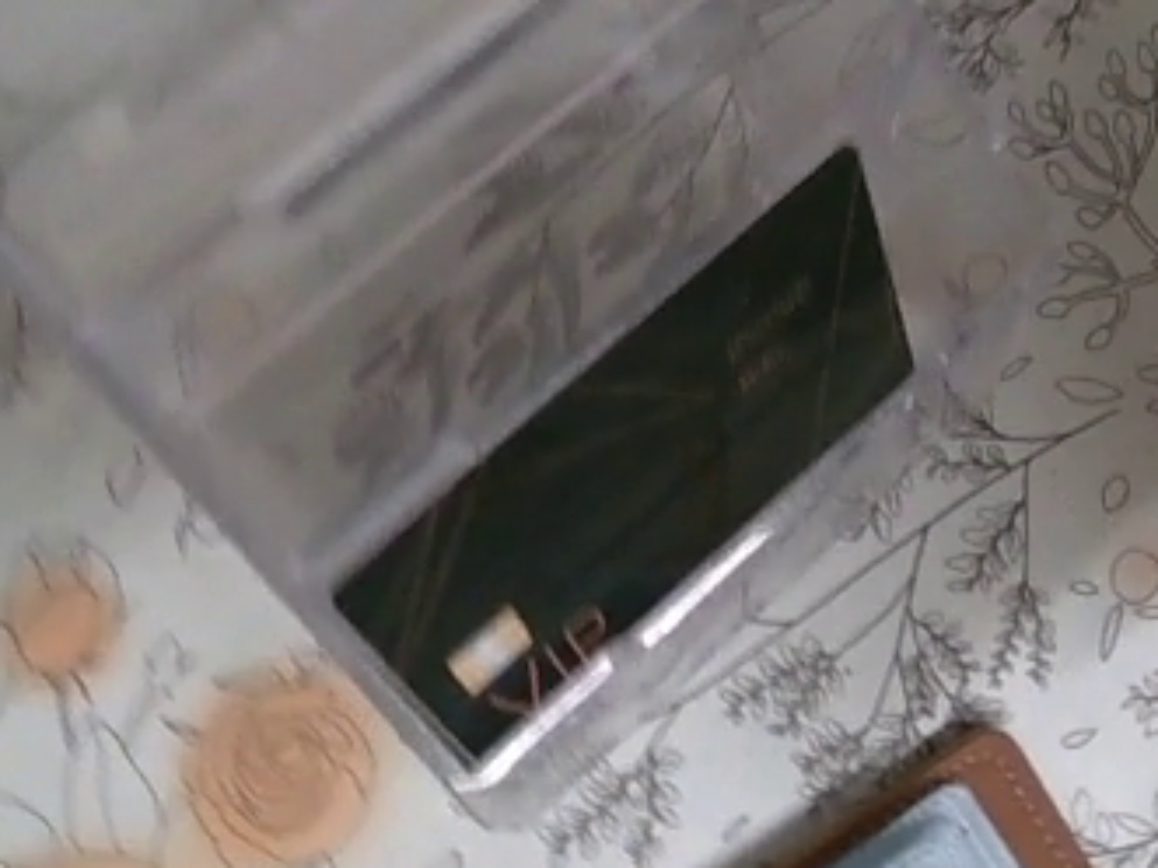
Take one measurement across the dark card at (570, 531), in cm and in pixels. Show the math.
Real size ≈ 8.4 cm
Opposite edges: (403, 680), (882, 256)
Size in pixels = √((882 - 403)² + (680 - 256)²) = 640 px
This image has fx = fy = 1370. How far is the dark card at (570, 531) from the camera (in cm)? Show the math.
Depth = focal length × real size / size in pixels = 1370 × 8.4 / 640 = 18.0 cm
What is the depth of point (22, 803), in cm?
19.2
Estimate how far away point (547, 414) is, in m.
0.161
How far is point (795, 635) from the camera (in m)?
0.211
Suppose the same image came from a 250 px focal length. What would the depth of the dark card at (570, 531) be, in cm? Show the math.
Depth = focal length × real size / size in pixels = 250 × 8.4 / 640 = 3.3 cm
